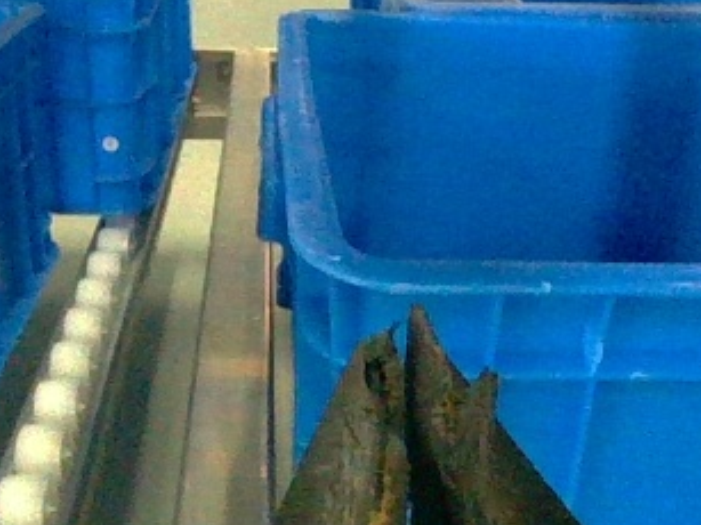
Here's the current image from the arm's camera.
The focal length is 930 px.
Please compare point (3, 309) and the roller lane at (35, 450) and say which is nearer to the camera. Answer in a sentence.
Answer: Comparing how far point (3, 309) and the roller lane at (35, 450) are from the camera, the nearer is the roller lane at (35, 450).
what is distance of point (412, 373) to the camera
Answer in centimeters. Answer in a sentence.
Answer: From the lens, point (412, 373) is about 9.9 centimeters away.
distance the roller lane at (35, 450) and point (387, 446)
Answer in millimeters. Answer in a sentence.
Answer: The distance of the roller lane at (35, 450) from point (387, 446) is about 386 millimeters.
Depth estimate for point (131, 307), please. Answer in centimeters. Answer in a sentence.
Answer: From where the picture was taken, point (131, 307) is about 58.4 centimeters away.
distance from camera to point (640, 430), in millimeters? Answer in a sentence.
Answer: Point (640, 430) is at a depth of 262 millimeters.
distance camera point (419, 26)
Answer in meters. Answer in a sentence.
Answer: Seen from the camera, point (419, 26) lies at a depth of 0.530 meters.
